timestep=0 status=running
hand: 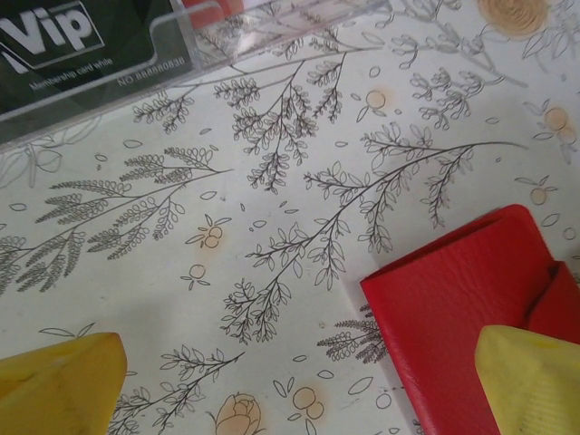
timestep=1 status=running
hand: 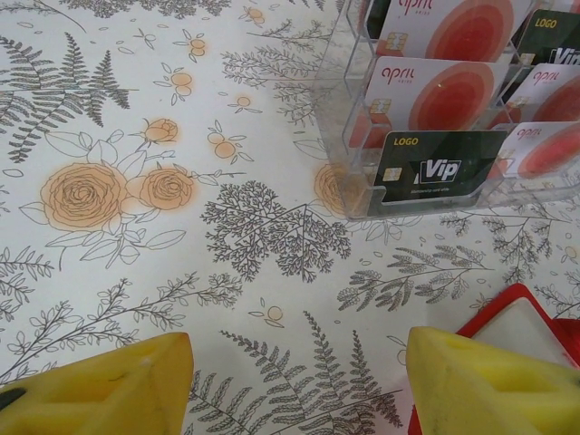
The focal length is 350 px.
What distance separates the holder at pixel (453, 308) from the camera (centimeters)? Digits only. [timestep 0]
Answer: 13.6
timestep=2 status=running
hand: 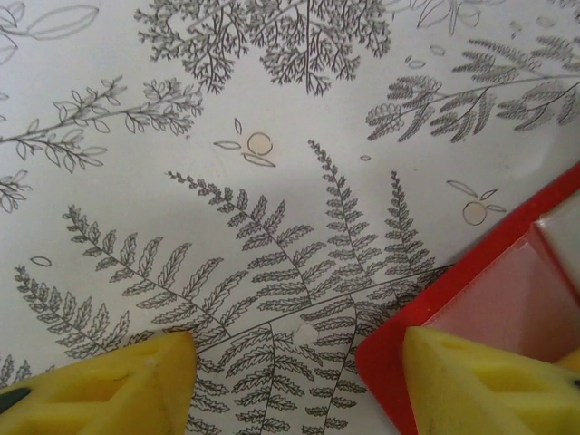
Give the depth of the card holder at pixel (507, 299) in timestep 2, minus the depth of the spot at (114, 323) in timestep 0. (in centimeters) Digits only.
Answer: -2.1
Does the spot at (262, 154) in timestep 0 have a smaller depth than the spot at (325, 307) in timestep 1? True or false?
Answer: True
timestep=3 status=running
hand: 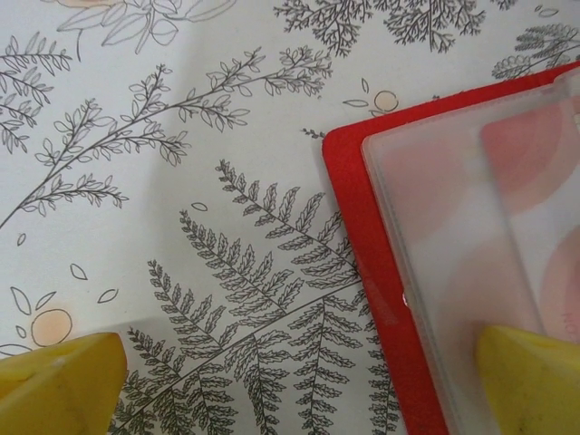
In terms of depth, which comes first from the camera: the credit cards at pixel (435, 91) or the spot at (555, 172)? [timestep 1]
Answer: credit cards at pixel (435, 91)
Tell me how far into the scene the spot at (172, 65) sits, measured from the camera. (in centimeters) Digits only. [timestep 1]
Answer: 23.5
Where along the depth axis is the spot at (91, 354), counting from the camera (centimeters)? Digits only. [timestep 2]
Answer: 9.2
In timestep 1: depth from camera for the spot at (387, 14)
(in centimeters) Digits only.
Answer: 17.4
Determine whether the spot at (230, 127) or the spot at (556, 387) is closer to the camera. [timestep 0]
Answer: spot at (556, 387)
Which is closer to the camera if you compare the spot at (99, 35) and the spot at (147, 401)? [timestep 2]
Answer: spot at (147, 401)
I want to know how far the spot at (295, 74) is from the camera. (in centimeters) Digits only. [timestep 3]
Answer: 11.6
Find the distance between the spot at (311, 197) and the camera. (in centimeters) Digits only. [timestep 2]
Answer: 10.8
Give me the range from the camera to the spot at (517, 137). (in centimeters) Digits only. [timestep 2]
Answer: 12.3
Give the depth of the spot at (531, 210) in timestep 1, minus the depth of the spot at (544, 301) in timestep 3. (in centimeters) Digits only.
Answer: 16.1
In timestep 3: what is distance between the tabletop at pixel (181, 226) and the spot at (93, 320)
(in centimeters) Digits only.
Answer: 3.9
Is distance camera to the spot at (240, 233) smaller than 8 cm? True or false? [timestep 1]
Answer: False
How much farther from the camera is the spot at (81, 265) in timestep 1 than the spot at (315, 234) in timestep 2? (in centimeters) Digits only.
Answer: 6.2
